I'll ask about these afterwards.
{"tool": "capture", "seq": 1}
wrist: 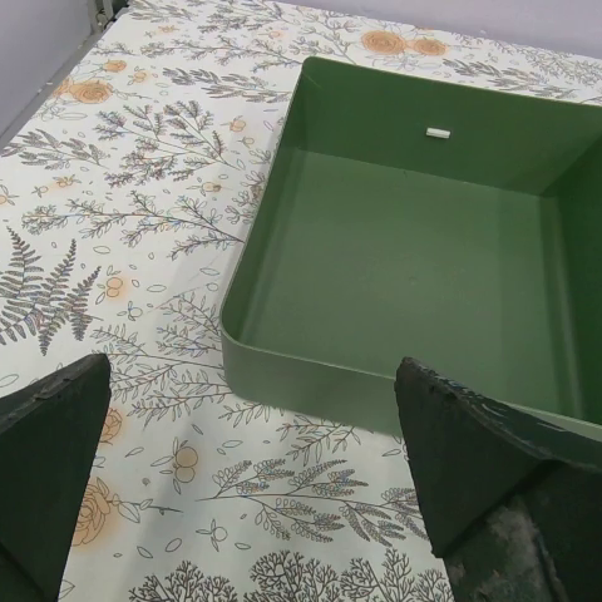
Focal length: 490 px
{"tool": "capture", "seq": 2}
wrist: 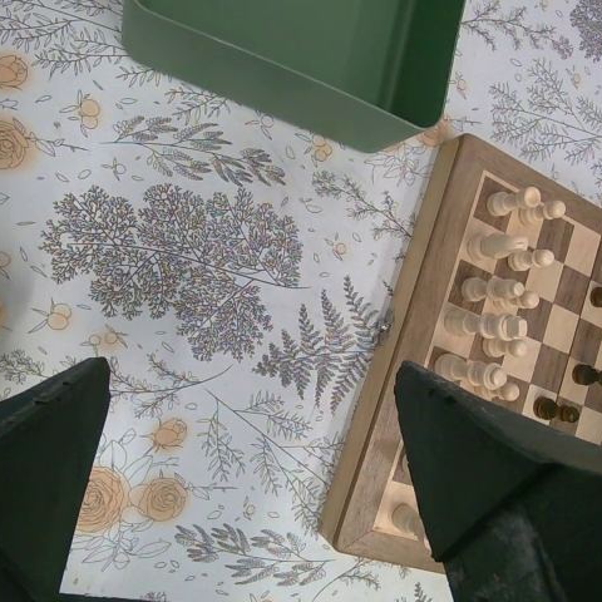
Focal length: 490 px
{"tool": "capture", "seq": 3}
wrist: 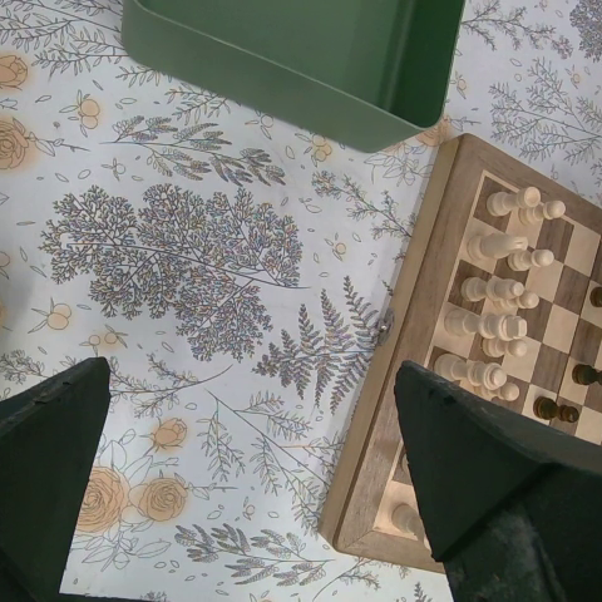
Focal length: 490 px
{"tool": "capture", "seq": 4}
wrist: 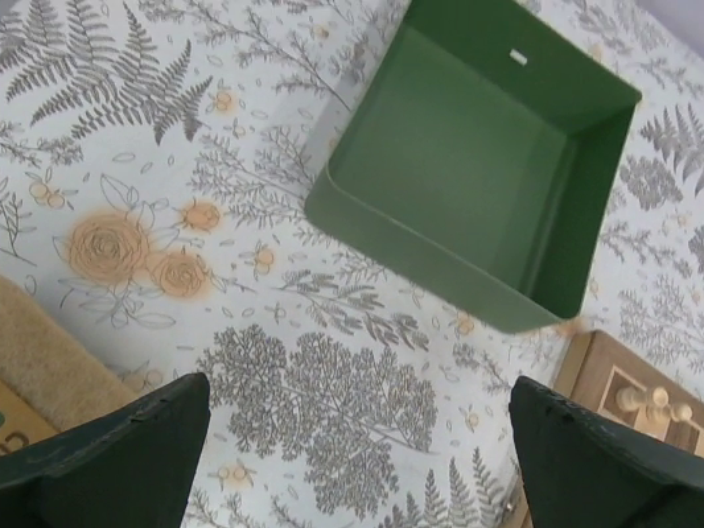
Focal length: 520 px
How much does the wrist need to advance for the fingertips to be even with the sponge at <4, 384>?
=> 1.4 in
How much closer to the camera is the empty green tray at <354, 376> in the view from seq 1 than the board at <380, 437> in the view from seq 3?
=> 4.8 in
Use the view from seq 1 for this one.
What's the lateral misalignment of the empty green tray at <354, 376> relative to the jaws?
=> right 1.6 in
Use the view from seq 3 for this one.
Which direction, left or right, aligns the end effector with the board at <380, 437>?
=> right
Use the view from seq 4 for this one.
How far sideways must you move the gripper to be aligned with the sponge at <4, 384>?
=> left 5.9 in
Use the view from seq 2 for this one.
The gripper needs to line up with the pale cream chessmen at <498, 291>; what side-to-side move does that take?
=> right 6.2 in
